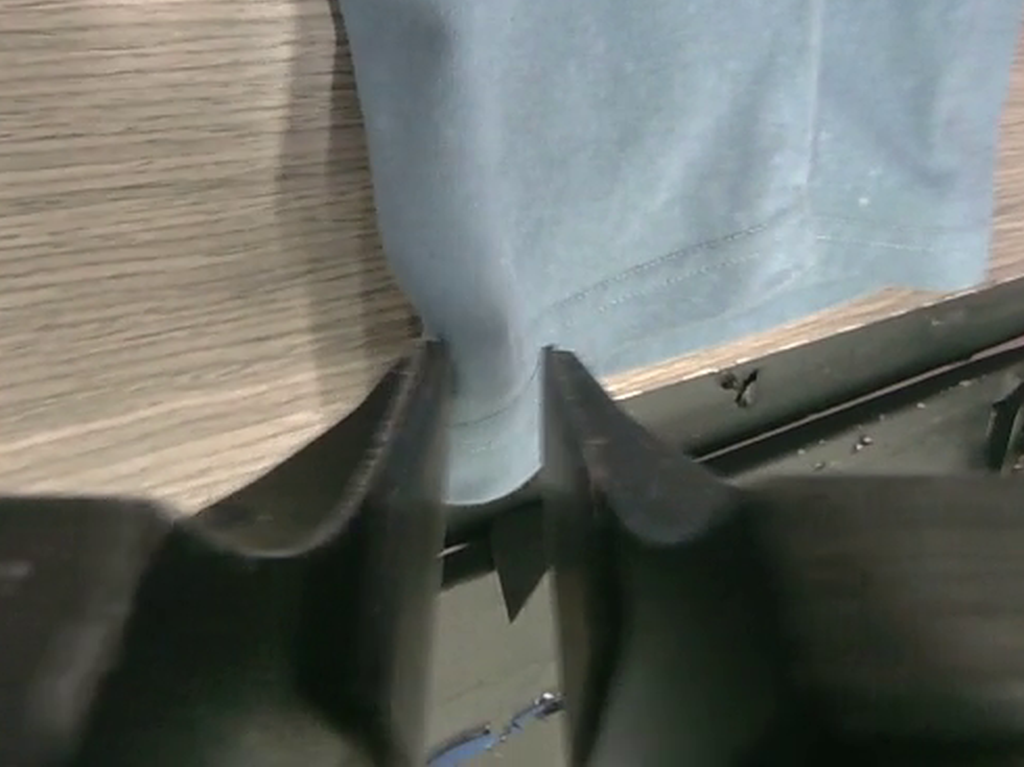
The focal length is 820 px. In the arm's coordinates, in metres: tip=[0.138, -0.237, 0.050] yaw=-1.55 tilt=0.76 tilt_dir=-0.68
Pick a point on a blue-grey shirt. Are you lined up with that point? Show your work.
Blue-grey shirt: at (676, 36)
Spot straight below the gripper: (422, 319)
Gap right in the image ≈ 0.064 m
Gap up in the image ≈ 0.056 m
Image right, in the arm's axes = (cos(yaw), sin(yaw)) = (cos(-1.55), sin(-1.55)) = (0.021, -1.000)
Image up, in the arm's axes = (-sin(yaw), cos(yaw)) = (1.000, 0.021)
Move = gap right × image right + gap up × image up = 0.064 × (0.021, -1.000) + 0.056 × (1.000, 0.021) = (0.057, -0.063) m
Target = tip + move = (0.138, -0.237) + (0.057, -0.063) = (0.195, -0.300) m
Distance to move = √(0.057² + (-0.063)²) = 0.085 m
Lined up (within 0.02 m)? 0.085 ≥ 0.02, so no
